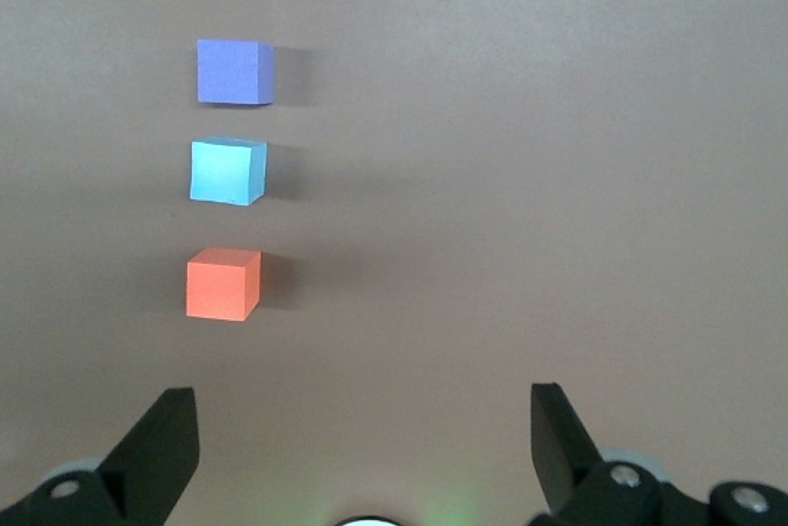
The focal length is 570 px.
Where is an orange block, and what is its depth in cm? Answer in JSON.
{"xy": [224, 277], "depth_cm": 58.5}
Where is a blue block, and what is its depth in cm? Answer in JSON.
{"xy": [233, 68], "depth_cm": 54.4}
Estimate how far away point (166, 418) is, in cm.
13.1
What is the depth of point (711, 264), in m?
0.627
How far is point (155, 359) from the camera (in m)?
0.672
